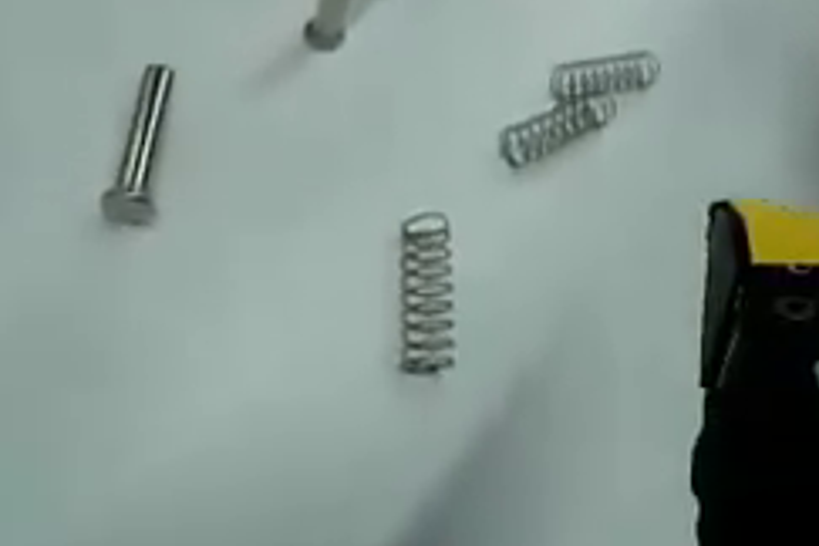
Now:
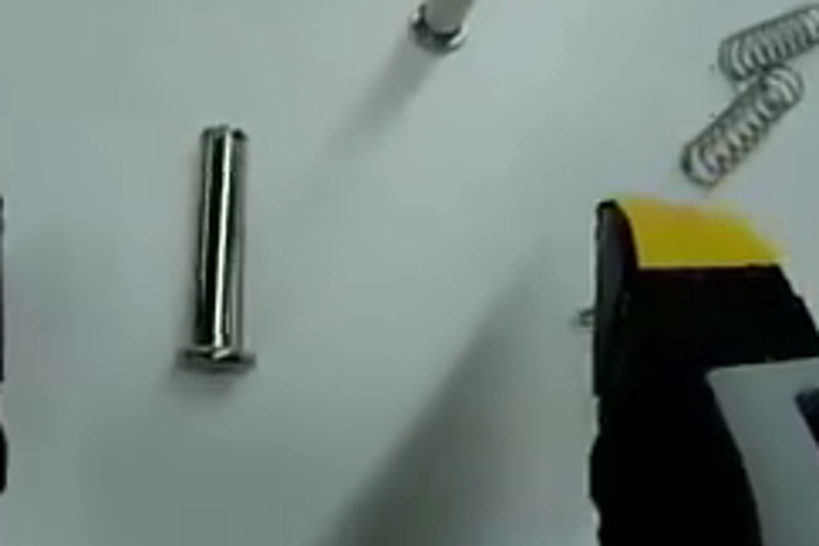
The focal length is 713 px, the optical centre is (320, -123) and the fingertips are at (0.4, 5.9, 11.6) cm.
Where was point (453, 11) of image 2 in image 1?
[332, 19]
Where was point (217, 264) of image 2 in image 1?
[142, 144]
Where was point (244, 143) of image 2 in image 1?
[174, 79]
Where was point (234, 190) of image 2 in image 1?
[164, 104]
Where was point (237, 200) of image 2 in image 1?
[162, 110]
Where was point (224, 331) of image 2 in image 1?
[143, 185]
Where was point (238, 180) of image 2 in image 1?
[167, 99]
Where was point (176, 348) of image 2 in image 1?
[104, 195]
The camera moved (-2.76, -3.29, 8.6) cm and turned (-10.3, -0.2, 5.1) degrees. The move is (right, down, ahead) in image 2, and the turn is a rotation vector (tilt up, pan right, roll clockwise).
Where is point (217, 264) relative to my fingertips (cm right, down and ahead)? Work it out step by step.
Same point in image 1: (142, 144)
Lens distortion: large, but it mostly cancels out here
Without the rotation = (142, 144) rotated by (10.3, 0.2, -5.1) degrees = (171, 19)
Shift in y = 19 − 264 = -245 px
Pixels from centre = 19 − (-123) = 142 px
Depth = (focal length × move down − pixels from centre × move ahead) / shift = (713 × (-3.29) − 142 × 8.6) / (-245) = (-2345.77 − 1221.2) / (-245) = -3566.97 / (-245) = 14.6 cm
Right of the camera ≈ -2.4 cm
Down from the camera ≈ 8.9 cm
From the fingertips = (right, down, depth) − fingertips = (-2.4, 8.9, 14.6) − (0.4, 5.9, 11.6) = (-2.8, 3.0, 3.0) cm
Between the fingers? no
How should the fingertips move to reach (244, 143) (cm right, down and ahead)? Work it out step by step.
Same point in image 1: (174, 79)
Lens distortion: small
Without the rotation = (174, 79) rotated by (10.3, 0.2, -5.1) degrees = (194, -43)
Shift in y = -43 − 143 = -186 px
Pixels from centre = -43 − (-123) = 80 px
Depth = (focal length × move down − pixels from centre × move ahead) / shift = (713 × (-3.29) − 80 × 8.6) / (-186) = (-2345.77 − 688) / (-186) = -3033.77 / (-186) = 16.3 cm
Right of the camera ≈ -1.8 cm
Down from the camera ≈ 6.4 cm
From the fingertips = (right, down, depth) − fingertips = (-1.8, 6.4, 16.3) − (0.4, 5.9, 11.6) = (-2.2, 0.5, 4.7) cm
Between the fingers? no
